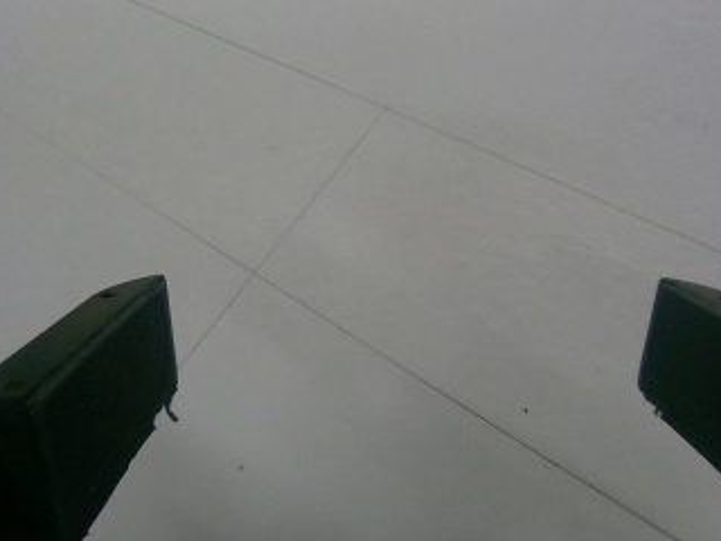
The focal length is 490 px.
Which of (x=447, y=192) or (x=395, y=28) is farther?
(x=395, y=28)

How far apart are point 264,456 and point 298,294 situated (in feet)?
0.19

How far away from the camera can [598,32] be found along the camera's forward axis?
220 mm

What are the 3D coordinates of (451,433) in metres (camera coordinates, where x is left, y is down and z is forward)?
(-0.030, 0.053, 0.159)

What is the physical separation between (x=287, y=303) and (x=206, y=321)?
3.2 centimetres

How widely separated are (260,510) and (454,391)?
0.242ft

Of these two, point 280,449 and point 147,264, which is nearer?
point 280,449

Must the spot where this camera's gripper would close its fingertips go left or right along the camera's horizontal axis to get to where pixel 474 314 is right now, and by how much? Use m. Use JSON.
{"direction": "right", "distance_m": 0.032}

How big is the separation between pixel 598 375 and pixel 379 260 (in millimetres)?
85

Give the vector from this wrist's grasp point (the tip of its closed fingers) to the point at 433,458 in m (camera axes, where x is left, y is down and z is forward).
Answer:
(-0.015, 0.054, 0.044)

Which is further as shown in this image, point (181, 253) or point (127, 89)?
point (127, 89)

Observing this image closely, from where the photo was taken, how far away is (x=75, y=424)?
0.208 feet

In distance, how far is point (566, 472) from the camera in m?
0.15

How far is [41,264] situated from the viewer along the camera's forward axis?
207mm

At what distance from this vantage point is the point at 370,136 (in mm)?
212

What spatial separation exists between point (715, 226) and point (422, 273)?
0.349 ft

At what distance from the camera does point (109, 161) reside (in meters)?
0.23

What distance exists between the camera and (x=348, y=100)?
222mm

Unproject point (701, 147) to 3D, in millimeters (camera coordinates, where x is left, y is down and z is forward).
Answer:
(-132, -48, 189)

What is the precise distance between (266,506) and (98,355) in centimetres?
11.0

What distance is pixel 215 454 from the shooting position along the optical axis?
0.17m

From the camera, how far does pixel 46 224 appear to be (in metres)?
0.22

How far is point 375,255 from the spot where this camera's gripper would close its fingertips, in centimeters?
7.7

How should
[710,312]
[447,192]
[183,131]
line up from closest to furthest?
[710,312] → [447,192] → [183,131]

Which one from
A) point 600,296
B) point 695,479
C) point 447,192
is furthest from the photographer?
point 447,192

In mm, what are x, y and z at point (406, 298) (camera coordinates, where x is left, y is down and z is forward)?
(-17, 10, 180)

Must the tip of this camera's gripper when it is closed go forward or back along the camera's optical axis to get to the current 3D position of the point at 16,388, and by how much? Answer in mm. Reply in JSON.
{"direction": "back", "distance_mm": 55}
